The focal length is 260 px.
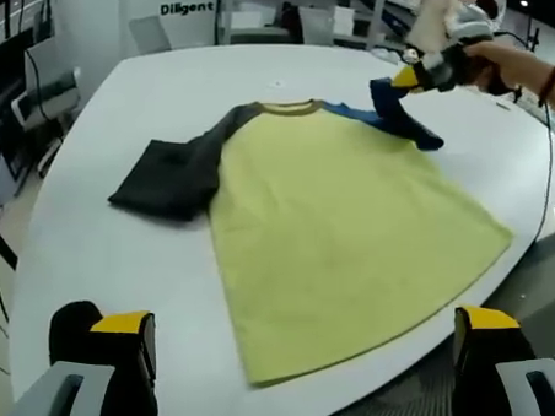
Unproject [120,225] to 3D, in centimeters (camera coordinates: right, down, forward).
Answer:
(-17.3, 2.0, 24.9)

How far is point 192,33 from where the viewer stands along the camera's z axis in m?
2.07

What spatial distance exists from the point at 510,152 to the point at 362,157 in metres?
0.52

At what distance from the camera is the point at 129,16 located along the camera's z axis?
163.8cm

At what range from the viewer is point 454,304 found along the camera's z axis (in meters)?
0.20

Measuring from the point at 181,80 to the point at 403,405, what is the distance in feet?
2.44

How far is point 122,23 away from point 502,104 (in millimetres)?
2921

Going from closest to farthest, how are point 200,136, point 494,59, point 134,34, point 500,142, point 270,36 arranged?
point 494,59, point 200,136, point 500,142, point 134,34, point 270,36

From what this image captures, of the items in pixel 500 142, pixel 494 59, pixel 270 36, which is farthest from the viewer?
pixel 270 36

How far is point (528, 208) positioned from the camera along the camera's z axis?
1.043 feet

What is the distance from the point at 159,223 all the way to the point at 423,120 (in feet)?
1.90

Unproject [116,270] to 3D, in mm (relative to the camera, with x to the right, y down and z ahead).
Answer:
(-157, 61, 211)

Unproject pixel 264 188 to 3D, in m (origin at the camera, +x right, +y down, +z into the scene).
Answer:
(-0.015, -0.023, 0.300)

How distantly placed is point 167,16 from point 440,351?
2.86m

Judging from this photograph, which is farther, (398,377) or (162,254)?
(162,254)

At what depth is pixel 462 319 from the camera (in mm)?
79

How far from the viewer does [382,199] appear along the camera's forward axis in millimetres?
303

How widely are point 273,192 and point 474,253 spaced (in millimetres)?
257

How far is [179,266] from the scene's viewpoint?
0.732 ft

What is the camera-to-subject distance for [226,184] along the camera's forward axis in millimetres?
299

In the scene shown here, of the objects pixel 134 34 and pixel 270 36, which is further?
pixel 270 36

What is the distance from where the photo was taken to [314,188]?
307mm

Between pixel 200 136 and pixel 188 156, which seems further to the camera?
pixel 200 136
